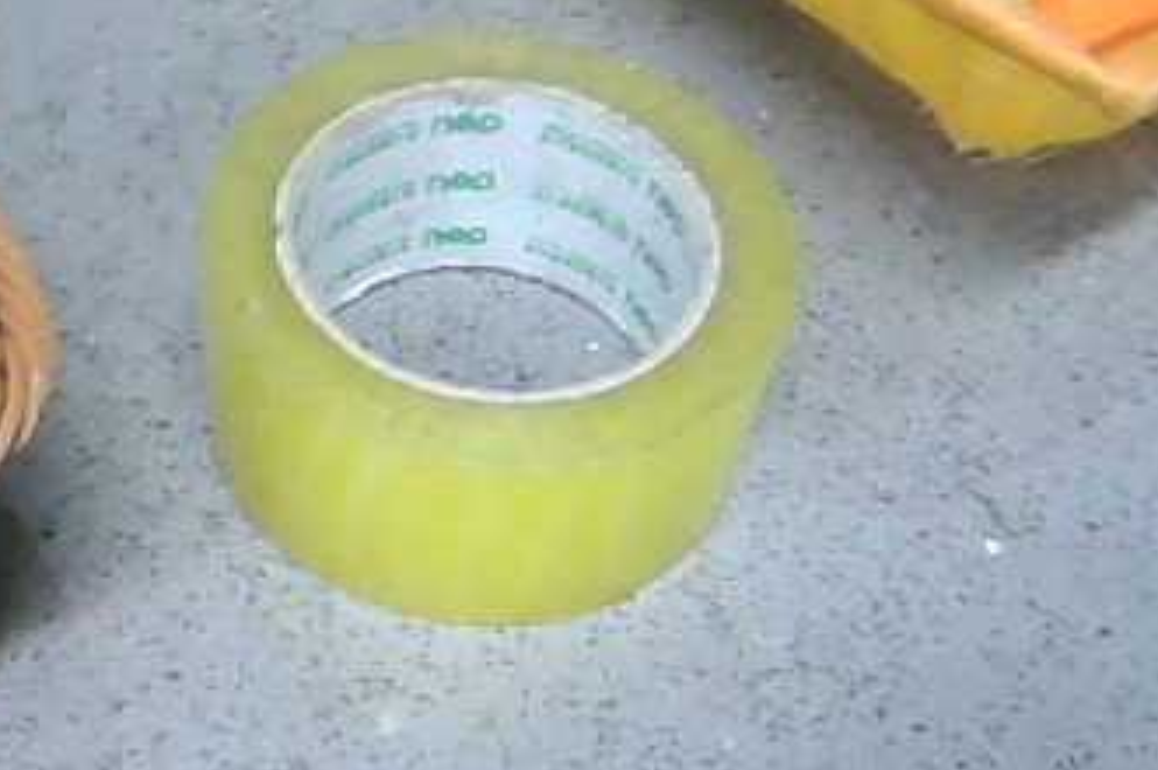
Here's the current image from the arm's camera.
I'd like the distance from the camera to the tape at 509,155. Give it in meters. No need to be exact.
roughly 0.35 meters
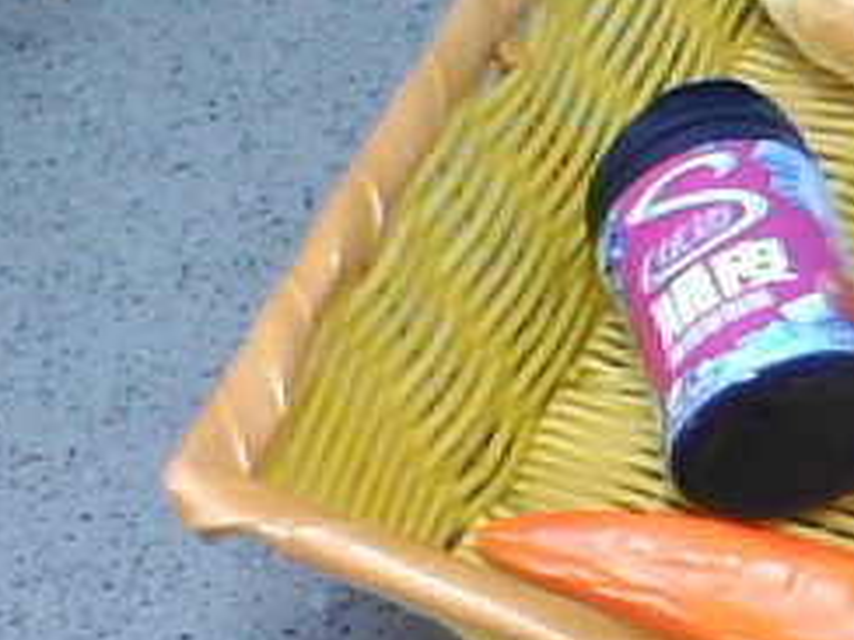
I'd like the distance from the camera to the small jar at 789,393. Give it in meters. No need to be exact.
roughly 0.32 meters
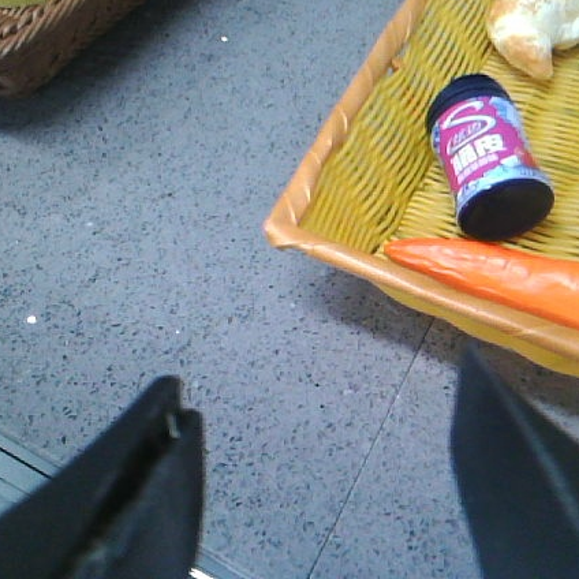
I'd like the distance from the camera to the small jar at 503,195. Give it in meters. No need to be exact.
roughly 0.32 meters
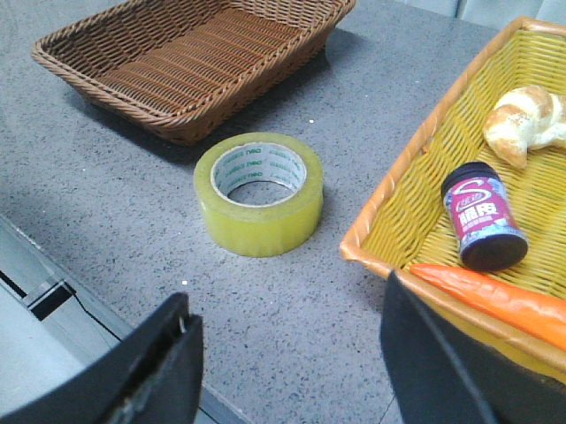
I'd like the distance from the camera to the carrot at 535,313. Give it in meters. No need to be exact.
roughly 0.29 meters
